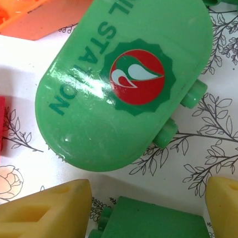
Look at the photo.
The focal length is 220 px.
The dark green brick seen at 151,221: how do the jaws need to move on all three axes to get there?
Right by 0.0 inches, then down by 0.2 inches, then back by 0.5 inches.
